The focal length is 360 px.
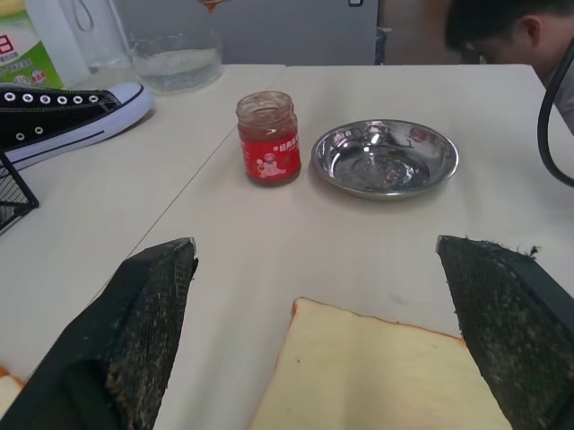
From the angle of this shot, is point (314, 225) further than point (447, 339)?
Yes

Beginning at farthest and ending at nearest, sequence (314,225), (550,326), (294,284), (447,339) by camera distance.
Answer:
(314,225) → (294,284) → (447,339) → (550,326)

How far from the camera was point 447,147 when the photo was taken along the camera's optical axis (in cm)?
33.9

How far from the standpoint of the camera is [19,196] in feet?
1.269

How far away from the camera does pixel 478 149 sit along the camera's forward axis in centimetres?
37.8

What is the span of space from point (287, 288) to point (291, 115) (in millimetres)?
160

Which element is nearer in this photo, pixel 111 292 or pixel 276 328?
pixel 111 292

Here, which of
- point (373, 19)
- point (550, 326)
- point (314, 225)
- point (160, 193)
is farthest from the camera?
point (373, 19)

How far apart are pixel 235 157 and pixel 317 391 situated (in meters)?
0.287

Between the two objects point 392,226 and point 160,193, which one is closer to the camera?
point 392,226

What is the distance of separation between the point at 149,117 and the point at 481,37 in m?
0.772

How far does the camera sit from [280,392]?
0.642 feet

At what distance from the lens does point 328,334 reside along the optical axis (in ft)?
0.727

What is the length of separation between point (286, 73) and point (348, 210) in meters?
0.403

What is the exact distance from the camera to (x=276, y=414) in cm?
18.7

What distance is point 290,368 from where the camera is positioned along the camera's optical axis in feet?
0.677

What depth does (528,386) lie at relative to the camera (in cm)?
6.5

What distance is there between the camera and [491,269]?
0.074m

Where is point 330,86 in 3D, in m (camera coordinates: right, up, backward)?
(0.069, 0.209, -0.558)

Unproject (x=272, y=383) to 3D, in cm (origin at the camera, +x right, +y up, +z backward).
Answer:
(-0.8, -9.3, -20.0)

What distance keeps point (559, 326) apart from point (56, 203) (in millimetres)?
433

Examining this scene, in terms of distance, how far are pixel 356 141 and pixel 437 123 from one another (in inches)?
4.75

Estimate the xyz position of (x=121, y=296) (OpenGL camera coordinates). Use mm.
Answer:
(-30, -14, -64)
